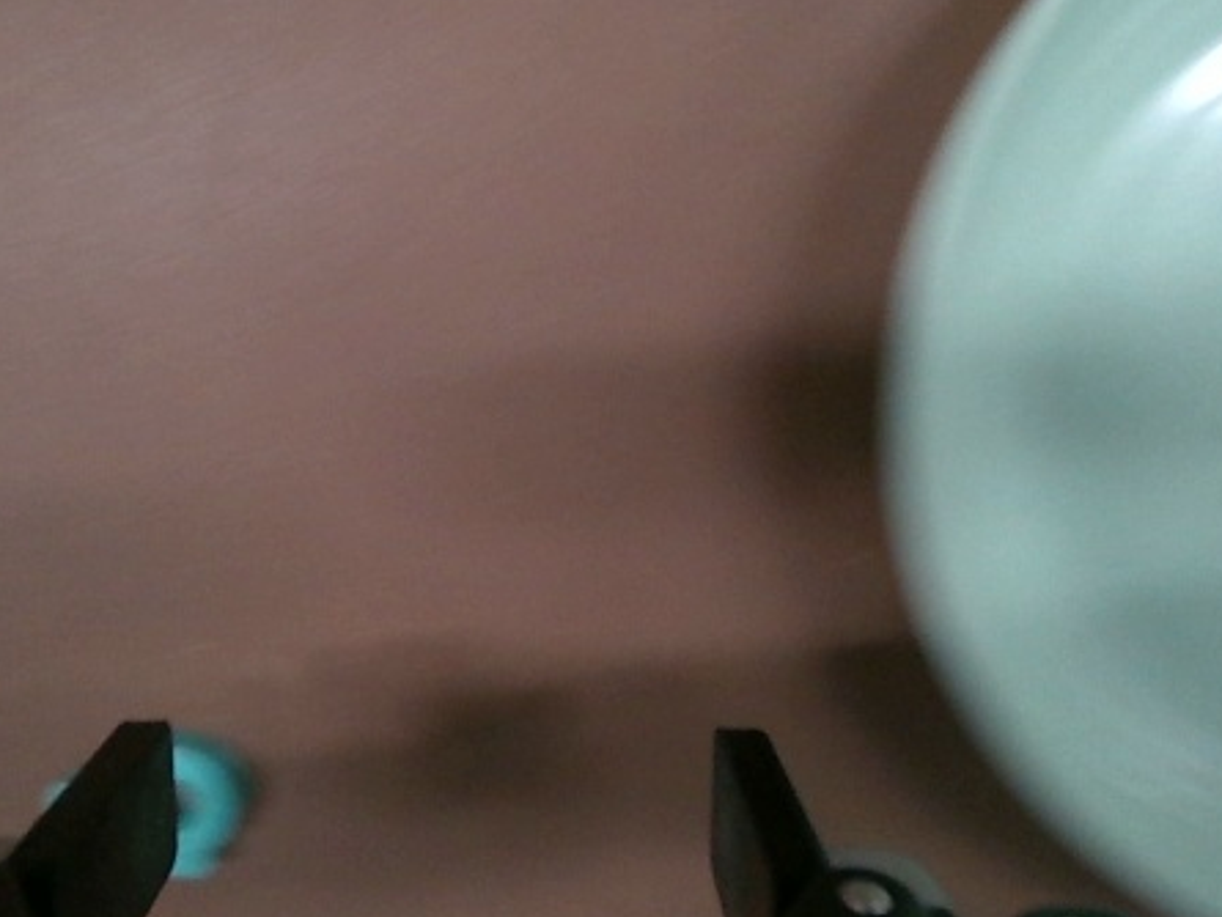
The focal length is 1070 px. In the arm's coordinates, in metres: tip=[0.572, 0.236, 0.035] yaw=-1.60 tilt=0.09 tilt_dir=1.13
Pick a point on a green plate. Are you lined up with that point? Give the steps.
Green plate: at (1151, 251)
Spot straight below the gripper: (477, 677)
Offset right in the image ≈ 0.117 m
Offset up in the image ≈ 0.078 m
Image right, in the arm's axes = (cos(yaw), sin(yaw)) = (cos(-1.60), sin(-1.60)) = (-0.029, -1.000)
Image up, in the arm's axes = (-sin(yaw), cos(yaw)) = (1.000, -0.029)
Move = offset right × image right + offset up × image up = 0.117 × (-0.029, -1.000) + 0.078 × (1.000, -0.029) = (0.075, -0.119) m
Target = tip + move = (0.572, 0.236) + (0.075, -0.119) = (0.647, 0.117) m
Length of the move = √(0.075² + (-0.119)²) = 0.141 m
Lined up (within 0.02 m)? 0.141 ≥ 0.02, so no
